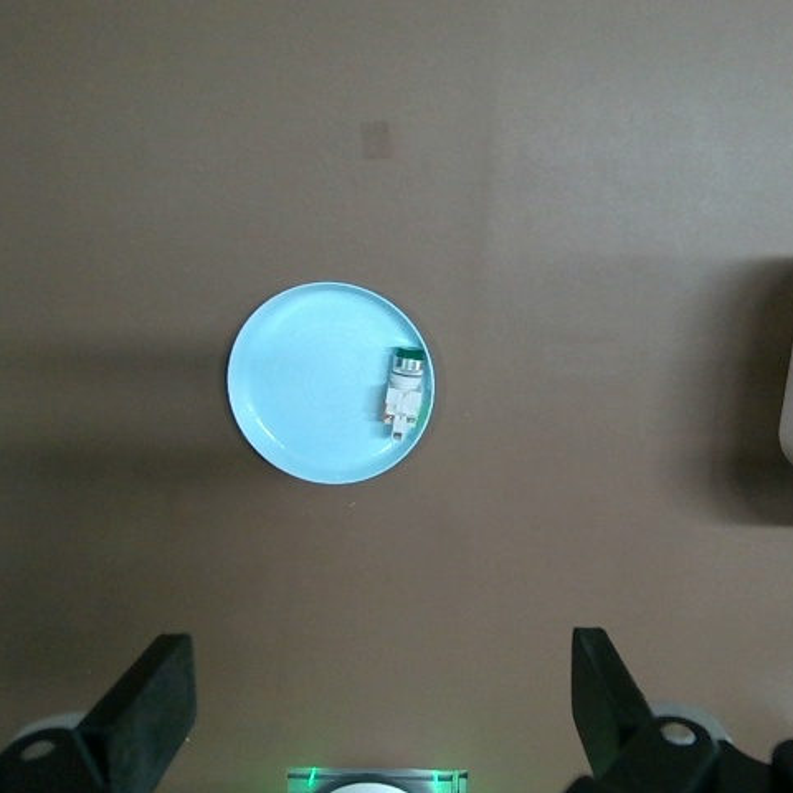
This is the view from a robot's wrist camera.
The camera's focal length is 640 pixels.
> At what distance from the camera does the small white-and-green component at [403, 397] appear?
55.8 cm
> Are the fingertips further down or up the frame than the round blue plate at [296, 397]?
down
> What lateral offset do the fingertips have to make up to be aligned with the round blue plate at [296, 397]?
left 11.0 cm
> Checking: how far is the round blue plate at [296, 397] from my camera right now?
59.0 cm
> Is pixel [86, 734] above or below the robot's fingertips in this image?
below
